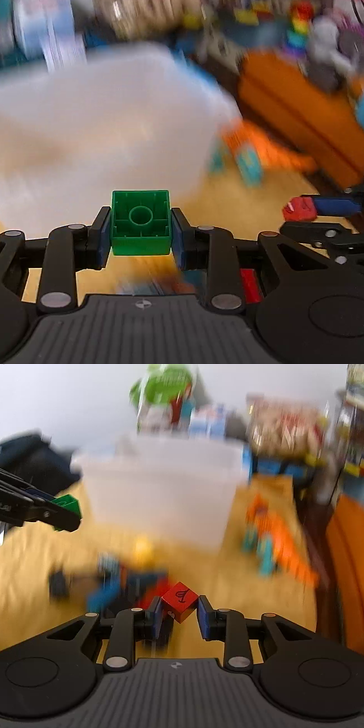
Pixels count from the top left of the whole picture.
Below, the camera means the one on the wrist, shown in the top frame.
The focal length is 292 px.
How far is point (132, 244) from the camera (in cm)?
13.1
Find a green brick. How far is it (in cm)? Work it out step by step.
Position in the image: (141, 223)
Opposite edges: (140, 190), (141, 256)
Apparent size = sqrt((141 - 140)**2 + (256 - 190)**2) = 66 px
Physical size ~ 3.2 cm
Distance = focal length * physical size / apparent size = 292 * 3.2 / 66 = 14.2 cm
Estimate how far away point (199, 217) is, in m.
0.335
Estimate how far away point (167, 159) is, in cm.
29.0
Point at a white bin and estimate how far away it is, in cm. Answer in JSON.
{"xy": [83, 138], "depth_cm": 41.1}
